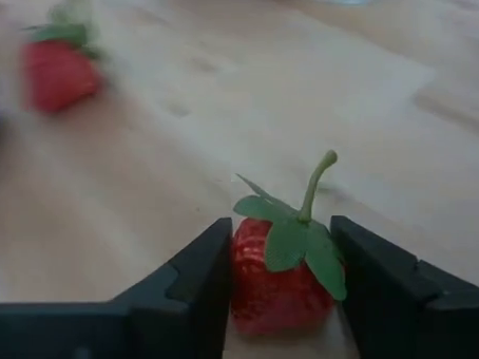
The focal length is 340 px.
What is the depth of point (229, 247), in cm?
9.0
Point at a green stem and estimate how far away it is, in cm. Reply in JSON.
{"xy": [328, 159], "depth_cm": 11.9}
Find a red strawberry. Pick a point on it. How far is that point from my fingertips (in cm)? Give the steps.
Where the fingertips would meet: pixel (281, 229), depth ~ 10.9 cm
Red strawberry: pixel (63, 77), depth ~ 14.6 cm
Ahead = object depth - fingertip depth = 14.6 - 10.9 = 3.7 cm
Right of the fingertips ~ -9.0 cm
Down from the fingertips ~ -5.9 cm
Distance = sqrt(ahead**2 + right**2 + down**2) = sqrt(3.7**2 + (-9.0)**2 + (-5.9)**2) = 11.4 cm
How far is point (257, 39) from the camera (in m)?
0.166
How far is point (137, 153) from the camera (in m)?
0.142
